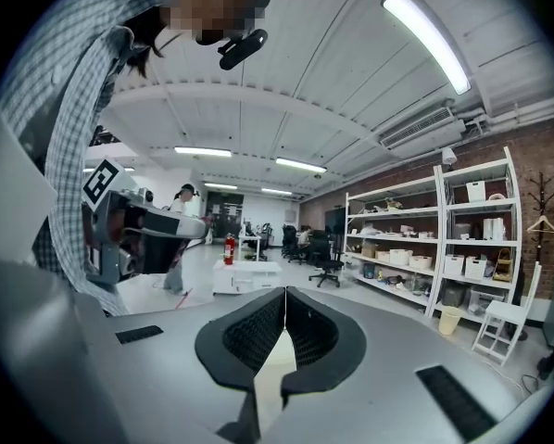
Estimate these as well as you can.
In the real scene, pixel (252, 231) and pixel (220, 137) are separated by 244 cm, point to point.
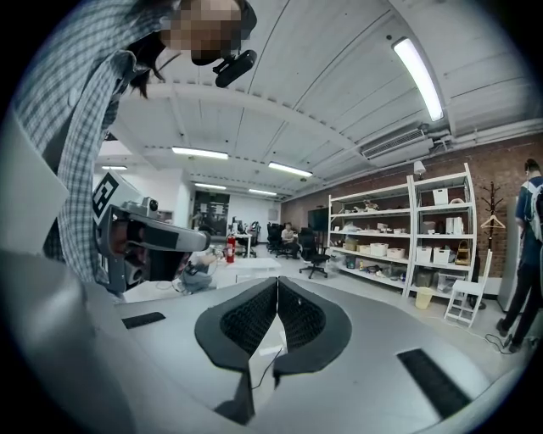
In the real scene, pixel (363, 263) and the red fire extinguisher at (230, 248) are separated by 298 cm, point to point.
